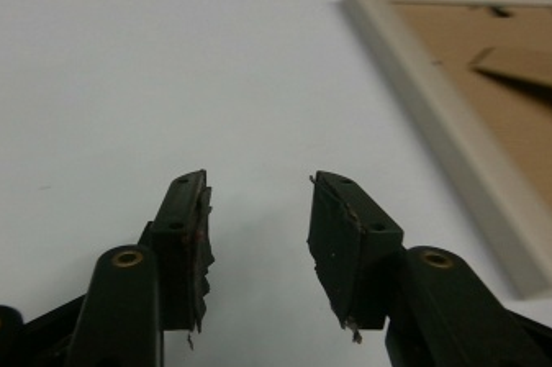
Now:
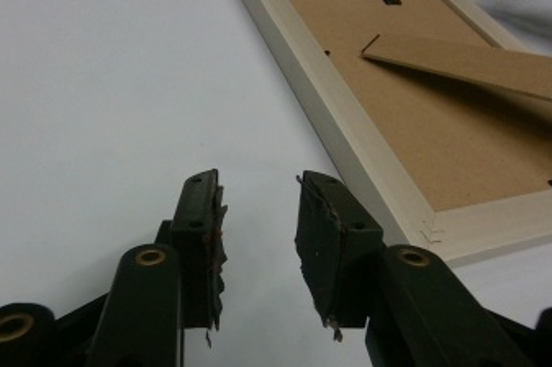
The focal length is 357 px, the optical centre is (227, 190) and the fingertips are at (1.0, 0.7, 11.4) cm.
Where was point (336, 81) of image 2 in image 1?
[446, 92]
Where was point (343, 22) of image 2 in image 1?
[450, 33]
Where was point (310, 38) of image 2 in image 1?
[417, 48]
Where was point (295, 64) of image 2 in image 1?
[402, 73]
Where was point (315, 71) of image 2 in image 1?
[423, 80]
